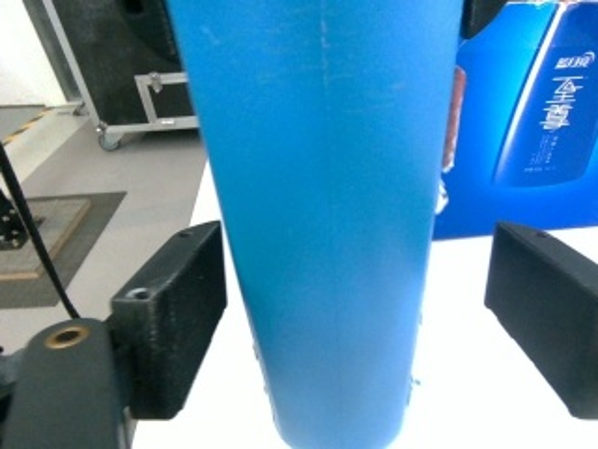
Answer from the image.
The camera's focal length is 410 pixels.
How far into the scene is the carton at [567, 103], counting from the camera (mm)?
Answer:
241 millimeters
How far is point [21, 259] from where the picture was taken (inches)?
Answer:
53.4 inches
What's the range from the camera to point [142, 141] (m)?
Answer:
2.161 meters
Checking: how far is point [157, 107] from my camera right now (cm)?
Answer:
205.2 centimeters
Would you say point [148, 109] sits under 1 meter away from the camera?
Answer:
no
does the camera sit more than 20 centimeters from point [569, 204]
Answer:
yes
